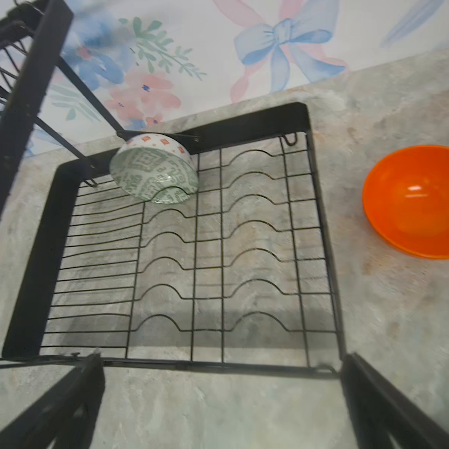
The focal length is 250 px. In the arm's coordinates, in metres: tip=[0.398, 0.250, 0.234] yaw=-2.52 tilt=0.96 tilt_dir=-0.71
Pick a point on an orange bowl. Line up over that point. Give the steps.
Orange bowl: pixel (434, 202)
Going straight down, the gripper lands at: (282, 359)
Gap right in the image ≈ 0.175 m
Gap up in the image ≈ 0.136 m
Image right, in the arm's axes = (cos(yaw), sin(yaw)) = (cos(-2.52), sin(-2.52)) = (-0.813, -0.582)
Image up, in the arm's axes = (-sin(yaw), cos(yaw)) = (0.582, -0.813)
Move = gap right × image right + gap up × image up = 0.175 × (-0.813, -0.582) + 0.136 × (0.582, -0.813) = (-0.063, -0.212) m
New position = tip + move = (0.398, 0.250) + (-0.063, -0.212) = (0.335, 0.038) m
Length of the move = √((-0.063)² + (-0.212)²) = 0.221 m
Lined up before moving (within 0.02 m)? 0.221 ≥ 0.02, so no
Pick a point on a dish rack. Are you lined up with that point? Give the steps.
Dish rack: pixel (36, 253)
Going straight down, the gripper lands at: (282, 359)
Gap right in the image ≈ -0.336 m
Gap up in the image ≈ 0.136 m
Image right, in the arm's axes = (cos(yaw), sin(yaw)) = (cos(-2.52), sin(-2.52)) = (-0.813, -0.582)
Image up, in the arm's axes = (-sin(yaw), cos(yaw)) = (0.582, -0.813)
Move = gap right × image right + gap up × image up = -0.336 × (-0.813, -0.582) + 0.136 × (0.582, -0.813) = (0.352, 0.085) m
New position = tip + move = (0.398, 0.250) + (0.352, 0.085) = (0.750, 0.335) m
Length of the move = √(0.352² + 0.085²) = 0.362 m
Lined up (within 0.02 m)? 0.362 ≥ 0.02, so no
